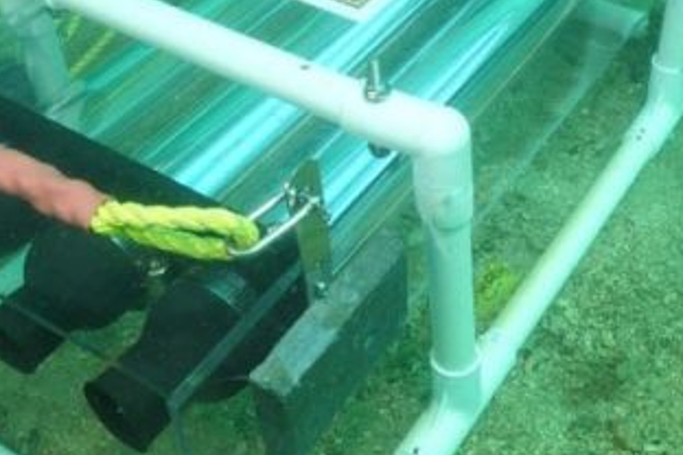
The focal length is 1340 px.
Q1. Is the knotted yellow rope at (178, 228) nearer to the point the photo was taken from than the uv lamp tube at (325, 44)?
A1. Yes.

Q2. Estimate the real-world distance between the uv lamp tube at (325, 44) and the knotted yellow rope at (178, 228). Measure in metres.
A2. 0.375 meters.

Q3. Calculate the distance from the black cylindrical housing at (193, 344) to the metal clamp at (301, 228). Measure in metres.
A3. 0.109 meters.

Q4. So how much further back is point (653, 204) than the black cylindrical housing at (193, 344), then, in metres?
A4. 0.544 meters.

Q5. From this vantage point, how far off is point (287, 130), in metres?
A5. 1.133 meters.

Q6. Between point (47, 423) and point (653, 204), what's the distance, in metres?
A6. 0.677 meters.

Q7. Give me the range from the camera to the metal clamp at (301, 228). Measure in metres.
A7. 0.905 meters.

